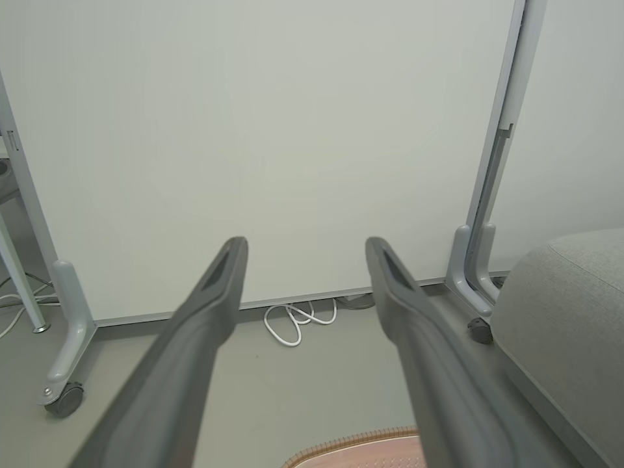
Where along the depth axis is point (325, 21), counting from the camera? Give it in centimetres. 56.5 cm.
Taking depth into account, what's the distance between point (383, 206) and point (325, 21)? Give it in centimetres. 40.9 cm.
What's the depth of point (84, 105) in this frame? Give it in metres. 0.554 m.
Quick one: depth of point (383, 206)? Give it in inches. 30.0 in.
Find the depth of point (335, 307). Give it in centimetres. 90.5 cm.
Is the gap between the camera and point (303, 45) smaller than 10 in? No.
